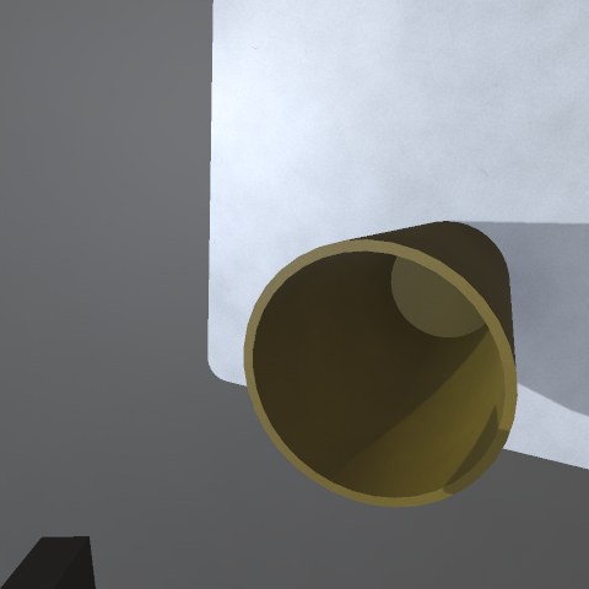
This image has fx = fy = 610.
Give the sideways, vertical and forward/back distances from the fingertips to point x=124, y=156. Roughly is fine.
It needs 11 cm left, 7 cm up and 22 cm forward.
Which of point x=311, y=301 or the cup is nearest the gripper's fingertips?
The answer is point x=311, y=301.
